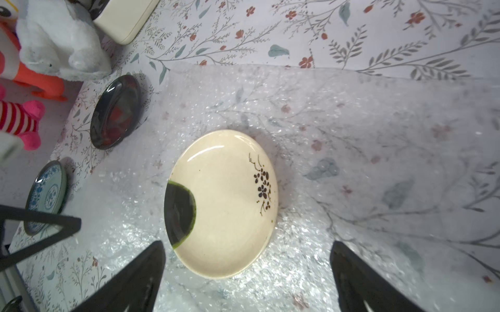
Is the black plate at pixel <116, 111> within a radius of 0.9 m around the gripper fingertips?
Yes.
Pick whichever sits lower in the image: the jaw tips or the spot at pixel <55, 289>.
The spot at pixel <55, 289>.
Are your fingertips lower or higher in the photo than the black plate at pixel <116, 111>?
Lower.
